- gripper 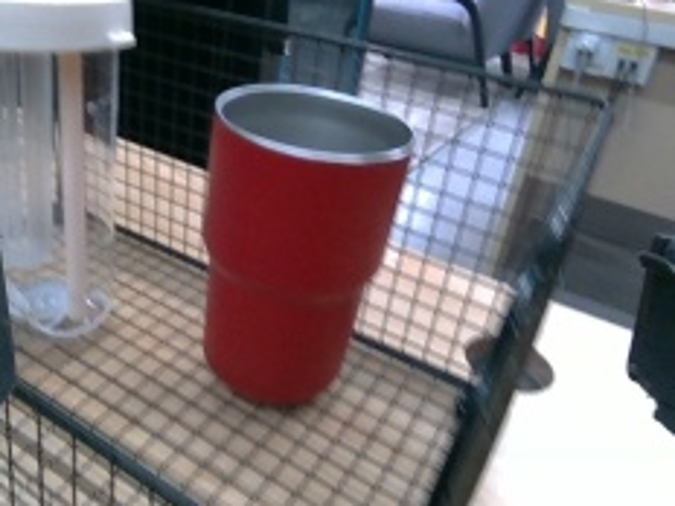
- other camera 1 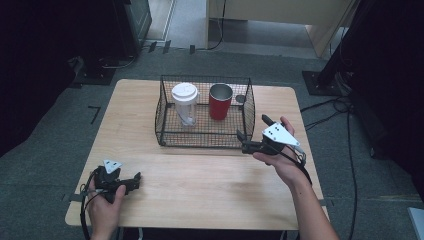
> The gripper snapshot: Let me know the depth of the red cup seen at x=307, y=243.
9.6 inches
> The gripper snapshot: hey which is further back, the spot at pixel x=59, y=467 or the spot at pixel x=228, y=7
the spot at pixel x=228, y=7
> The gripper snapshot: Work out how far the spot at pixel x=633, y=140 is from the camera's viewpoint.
56.4 inches
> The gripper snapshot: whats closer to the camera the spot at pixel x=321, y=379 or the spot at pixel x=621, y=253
the spot at pixel x=321, y=379
